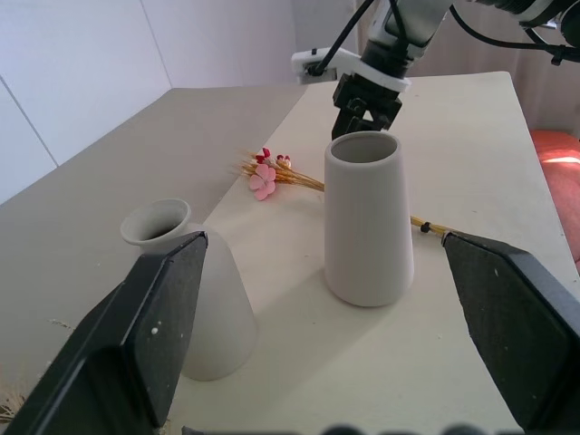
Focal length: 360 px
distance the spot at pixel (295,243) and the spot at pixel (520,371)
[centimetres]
Around 33.0 centimetres.
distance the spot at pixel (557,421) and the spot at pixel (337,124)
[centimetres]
Around 36.0 centimetres.
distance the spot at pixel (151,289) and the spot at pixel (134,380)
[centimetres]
Around 1.6 centimetres.
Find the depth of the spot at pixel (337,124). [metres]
It's about 0.394 metres away.
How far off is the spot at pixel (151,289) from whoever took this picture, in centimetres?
About 6.8 centimetres from the camera.
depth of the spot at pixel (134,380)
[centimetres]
The spot at pixel (134,380) sits about 6.2 centimetres away.
